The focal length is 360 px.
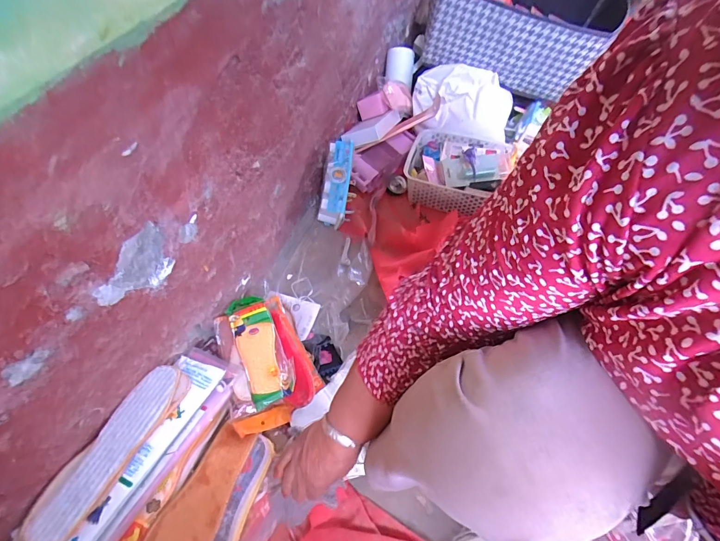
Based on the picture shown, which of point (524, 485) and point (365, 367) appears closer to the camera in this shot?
point (524, 485)

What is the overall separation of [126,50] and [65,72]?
0.224 ft

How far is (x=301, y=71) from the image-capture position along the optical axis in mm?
680

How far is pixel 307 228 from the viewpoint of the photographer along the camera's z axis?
2.904 feet

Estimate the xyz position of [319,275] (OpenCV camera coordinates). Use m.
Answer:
(-0.091, 0.012, 0.807)

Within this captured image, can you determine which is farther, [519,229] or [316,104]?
[316,104]

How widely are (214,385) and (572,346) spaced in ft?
1.68

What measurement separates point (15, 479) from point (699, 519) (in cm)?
67.2

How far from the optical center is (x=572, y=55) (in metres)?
0.85

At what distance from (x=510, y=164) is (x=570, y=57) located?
27.6 centimetres

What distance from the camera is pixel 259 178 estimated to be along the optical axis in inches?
26.40

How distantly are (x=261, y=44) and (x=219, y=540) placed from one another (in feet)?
2.35

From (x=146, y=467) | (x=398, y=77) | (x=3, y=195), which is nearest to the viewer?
(x=3, y=195)

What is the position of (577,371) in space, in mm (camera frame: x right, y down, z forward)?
(124, 58, 208)

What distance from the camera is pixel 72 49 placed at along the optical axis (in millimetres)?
320

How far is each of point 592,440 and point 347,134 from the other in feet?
2.82

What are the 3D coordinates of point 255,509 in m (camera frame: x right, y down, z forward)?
(-0.158, 0.360, 0.550)

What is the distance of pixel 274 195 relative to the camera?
2.416 feet

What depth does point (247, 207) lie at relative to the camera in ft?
2.21

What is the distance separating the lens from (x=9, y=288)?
1.110ft

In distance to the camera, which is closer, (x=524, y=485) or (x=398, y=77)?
(x=524, y=485)

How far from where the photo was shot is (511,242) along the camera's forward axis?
22.0 centimetres

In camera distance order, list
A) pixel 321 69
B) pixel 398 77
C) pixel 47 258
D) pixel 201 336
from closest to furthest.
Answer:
pixel 47 258
pixel 201 336
pixel 321 69
pixel 398 77
